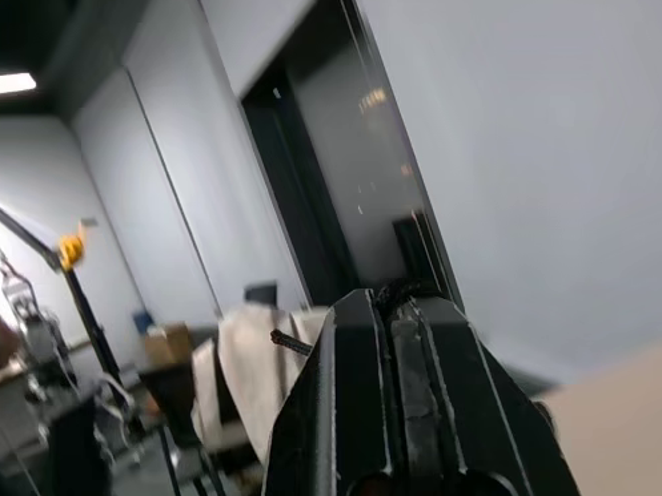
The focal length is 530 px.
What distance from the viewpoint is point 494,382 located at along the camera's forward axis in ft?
0.22

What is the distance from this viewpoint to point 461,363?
0.07 m

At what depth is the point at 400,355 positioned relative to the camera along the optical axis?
7.2 cm

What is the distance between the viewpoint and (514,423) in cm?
6.3

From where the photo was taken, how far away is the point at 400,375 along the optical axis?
6.9 cm

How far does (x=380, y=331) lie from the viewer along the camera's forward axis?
0.08 meters

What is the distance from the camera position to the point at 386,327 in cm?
8.0

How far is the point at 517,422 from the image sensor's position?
0.205ft

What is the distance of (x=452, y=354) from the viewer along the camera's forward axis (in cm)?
7.0

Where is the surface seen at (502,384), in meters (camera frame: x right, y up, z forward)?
(0.022, -0.017, 0.066)
